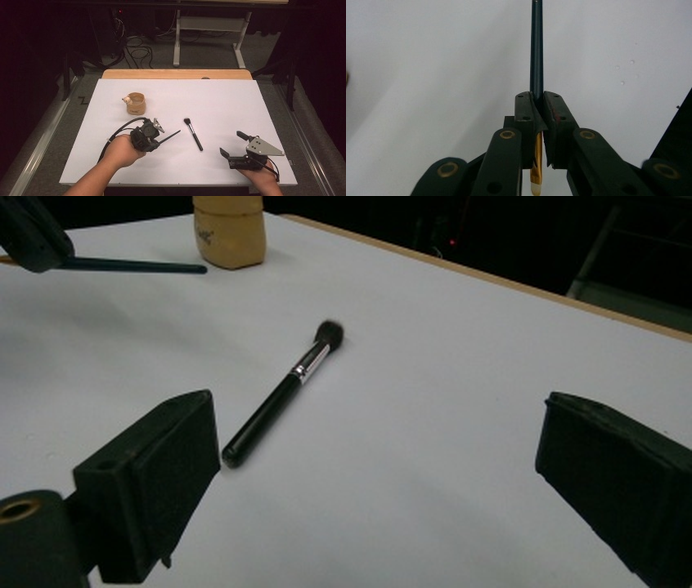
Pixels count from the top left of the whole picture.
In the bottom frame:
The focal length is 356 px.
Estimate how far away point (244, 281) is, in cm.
37.1
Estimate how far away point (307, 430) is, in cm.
20.6
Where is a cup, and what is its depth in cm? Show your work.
Position in the image: (229, 227)
Opposite edges: (196, 232), (265, 232)
Apparent size = 265 - 196 = 69 px
Physical size ≈ 7.4 cm
Distance from the camera = focal length · physical size / apparent size = 356 · 7.4 / 69 = 38.2 cm
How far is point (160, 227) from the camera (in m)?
0.498
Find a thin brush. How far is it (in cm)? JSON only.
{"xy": [134, 266], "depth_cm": 22.0}
